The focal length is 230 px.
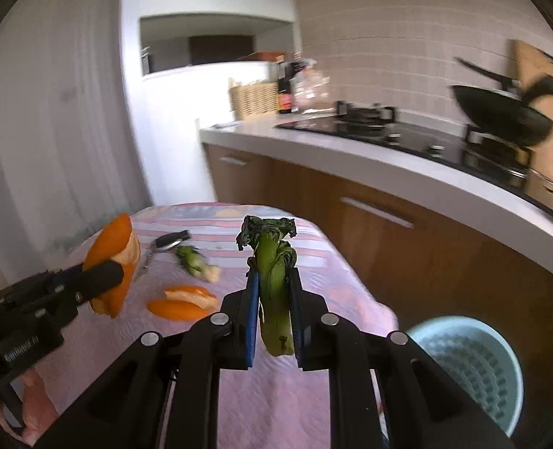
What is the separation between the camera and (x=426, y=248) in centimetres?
32.9

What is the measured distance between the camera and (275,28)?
883mm

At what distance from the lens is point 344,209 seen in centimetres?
44.3

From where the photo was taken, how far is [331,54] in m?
0.795

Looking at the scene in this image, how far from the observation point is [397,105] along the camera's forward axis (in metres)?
0.712

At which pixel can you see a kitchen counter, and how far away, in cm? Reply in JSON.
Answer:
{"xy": [386, 159], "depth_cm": 32.7}

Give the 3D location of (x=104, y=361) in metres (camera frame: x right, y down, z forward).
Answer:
(-0.210, 0.170, 0.179)

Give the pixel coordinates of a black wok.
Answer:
(504, 119)

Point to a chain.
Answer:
[147,260]

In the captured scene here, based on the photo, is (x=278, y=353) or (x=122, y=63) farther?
(x=122, y=63)

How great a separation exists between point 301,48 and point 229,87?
0.471 m

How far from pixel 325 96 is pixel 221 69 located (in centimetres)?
47.0

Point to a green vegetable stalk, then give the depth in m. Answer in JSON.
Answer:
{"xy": [273, 277], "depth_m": 0.111}

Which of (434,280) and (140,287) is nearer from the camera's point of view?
(140,287)

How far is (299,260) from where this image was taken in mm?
309

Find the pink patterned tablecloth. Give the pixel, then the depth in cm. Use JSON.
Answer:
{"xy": [294, 406], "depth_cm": 15.8}

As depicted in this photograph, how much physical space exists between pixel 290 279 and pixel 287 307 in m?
0.015

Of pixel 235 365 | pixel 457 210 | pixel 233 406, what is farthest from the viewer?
pixel 457 210

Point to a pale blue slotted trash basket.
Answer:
[471, 365]

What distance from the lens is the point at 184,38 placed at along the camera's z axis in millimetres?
1477

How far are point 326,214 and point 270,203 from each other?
203 millimetres

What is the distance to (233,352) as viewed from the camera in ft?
0.218

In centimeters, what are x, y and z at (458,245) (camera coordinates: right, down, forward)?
(28.9, 3.5, 27.5)
